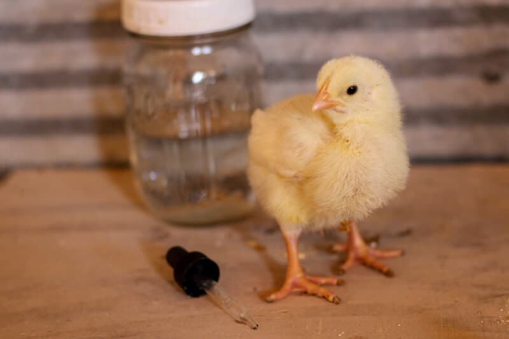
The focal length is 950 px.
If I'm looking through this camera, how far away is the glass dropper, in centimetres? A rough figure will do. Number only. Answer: 46
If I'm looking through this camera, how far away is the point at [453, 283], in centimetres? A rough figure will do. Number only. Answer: 45
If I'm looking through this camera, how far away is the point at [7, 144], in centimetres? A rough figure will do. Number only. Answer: 61
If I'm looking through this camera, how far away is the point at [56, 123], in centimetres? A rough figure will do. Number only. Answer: 61
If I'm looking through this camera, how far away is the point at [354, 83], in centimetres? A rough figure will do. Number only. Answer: 42
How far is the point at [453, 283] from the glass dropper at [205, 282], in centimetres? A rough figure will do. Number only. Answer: 12
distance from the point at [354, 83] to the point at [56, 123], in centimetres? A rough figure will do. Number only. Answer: 25
